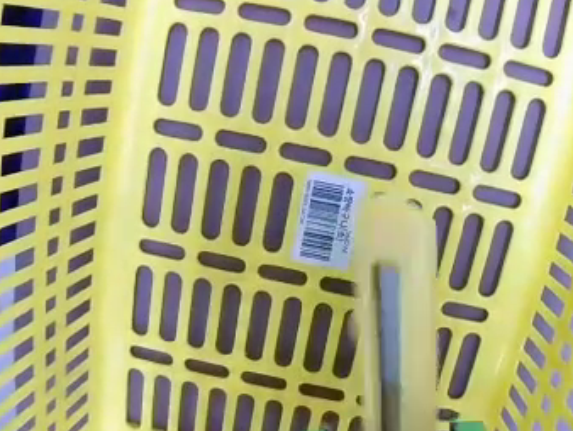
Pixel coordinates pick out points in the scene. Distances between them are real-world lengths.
Any idea how far the spot at x=138, y=68 is from the spot at x=158, y=377?

Around 5.7 inches.

The spot at x=348, y=104 is how far from the spot at x=7, y=408?

Around 7.1 inches.

From the camera's point of view, which is nearer: the spot at x=7, y=408 or the spot at x=156, y=258?

The spot at x=7, y=408.

